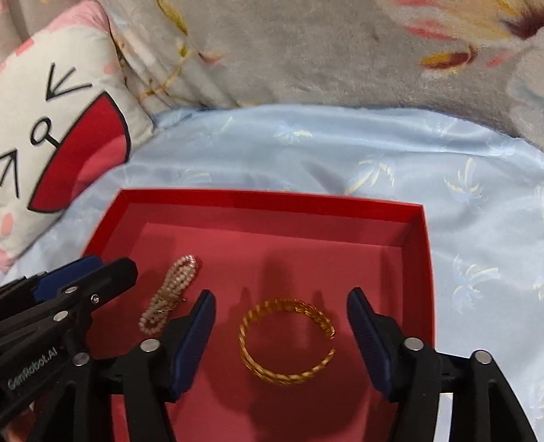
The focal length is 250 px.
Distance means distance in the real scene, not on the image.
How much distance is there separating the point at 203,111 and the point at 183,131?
0.053 metres

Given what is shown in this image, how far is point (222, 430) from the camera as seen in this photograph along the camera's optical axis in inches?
4.60

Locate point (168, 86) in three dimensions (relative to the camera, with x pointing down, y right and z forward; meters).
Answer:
(-0.205, -0.159, 0.326)

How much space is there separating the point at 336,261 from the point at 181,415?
156 millimetres

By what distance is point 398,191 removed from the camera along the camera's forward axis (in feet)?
0.598

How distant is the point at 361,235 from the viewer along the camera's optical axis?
0.172 m

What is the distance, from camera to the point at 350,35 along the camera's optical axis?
0.596 ft

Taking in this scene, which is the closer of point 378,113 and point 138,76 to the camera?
point 378,113

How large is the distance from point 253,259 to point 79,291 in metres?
0.125

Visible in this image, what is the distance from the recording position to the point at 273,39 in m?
0.213

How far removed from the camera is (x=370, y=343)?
0.077 meters

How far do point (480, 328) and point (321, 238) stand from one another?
14.0 cm

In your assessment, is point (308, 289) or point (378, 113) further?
point (378, 113)

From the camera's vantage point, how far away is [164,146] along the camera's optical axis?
0.927 feet

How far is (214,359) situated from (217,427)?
48 mm

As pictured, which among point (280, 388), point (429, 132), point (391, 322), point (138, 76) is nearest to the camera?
point (391, 322)

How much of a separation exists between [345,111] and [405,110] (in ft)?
0.208

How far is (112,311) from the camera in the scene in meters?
0.181

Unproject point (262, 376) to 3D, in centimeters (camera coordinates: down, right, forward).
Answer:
(9.4, -0.7, 13.4)

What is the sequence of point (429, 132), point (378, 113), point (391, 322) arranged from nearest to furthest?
1. point (391, 322)
2. point (429, 132)
3. point (378, 113)

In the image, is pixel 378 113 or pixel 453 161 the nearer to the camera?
pixel 453 161

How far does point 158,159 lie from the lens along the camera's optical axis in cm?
26.3

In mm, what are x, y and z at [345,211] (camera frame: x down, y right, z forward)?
(-6, 47, 160)
